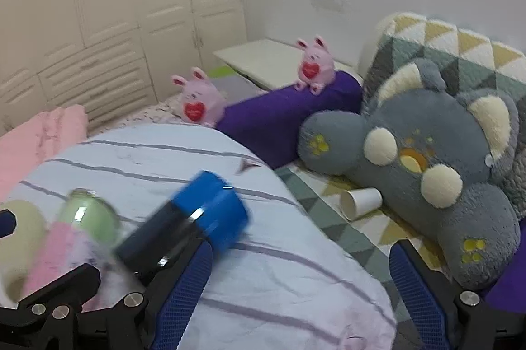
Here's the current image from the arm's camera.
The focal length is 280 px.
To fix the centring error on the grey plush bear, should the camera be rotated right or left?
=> right
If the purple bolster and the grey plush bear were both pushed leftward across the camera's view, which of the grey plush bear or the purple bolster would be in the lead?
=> the purple bolster
